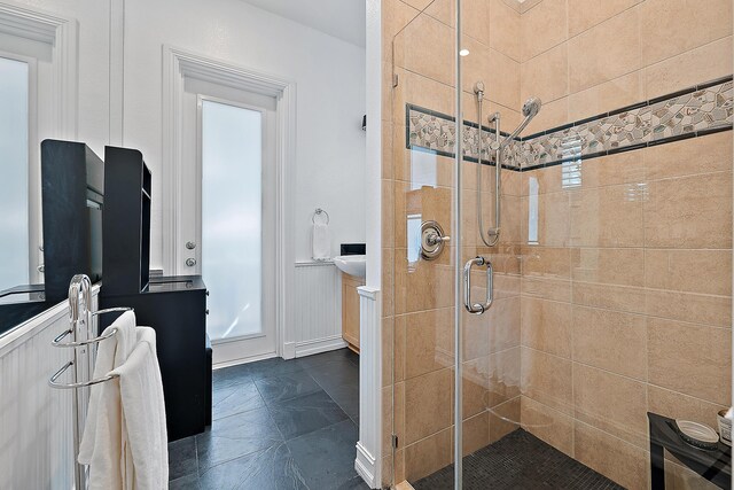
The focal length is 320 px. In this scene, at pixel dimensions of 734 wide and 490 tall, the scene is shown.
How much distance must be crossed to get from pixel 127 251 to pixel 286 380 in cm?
143

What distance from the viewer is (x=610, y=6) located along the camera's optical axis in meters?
1.36

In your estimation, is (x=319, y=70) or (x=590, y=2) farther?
(x=319, y=70)

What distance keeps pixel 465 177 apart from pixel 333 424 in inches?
61.7

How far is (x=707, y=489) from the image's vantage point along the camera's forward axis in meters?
1.03

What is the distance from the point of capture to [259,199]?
281 cm

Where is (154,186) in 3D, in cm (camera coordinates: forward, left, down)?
(226, 152, -42)

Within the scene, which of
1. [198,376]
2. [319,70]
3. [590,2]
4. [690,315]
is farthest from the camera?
[319,70]

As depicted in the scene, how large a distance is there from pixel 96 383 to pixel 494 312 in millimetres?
1452

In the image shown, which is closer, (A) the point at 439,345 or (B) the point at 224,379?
(A) the point at 439,345

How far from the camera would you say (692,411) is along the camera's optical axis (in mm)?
1165

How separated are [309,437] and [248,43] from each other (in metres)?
2.92

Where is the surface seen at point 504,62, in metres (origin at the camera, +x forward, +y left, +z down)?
(1.58, -0.69, -0.91)

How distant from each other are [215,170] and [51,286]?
1.63 meters

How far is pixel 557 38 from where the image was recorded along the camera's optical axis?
1543mm

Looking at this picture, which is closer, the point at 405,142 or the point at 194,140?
the point at 405,142

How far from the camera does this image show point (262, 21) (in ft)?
8.66

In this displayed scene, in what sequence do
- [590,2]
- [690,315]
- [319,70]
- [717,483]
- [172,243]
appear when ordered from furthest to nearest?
[319,70] > [172,243] > [590,2] > [690,315] > [717,483]

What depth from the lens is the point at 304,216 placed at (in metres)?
2.89

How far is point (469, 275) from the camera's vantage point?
53.6 inches

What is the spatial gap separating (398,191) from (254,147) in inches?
73.9

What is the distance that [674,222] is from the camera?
1.19m

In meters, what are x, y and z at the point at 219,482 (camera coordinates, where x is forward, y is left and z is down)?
(1.42, 0.66, 1.07)
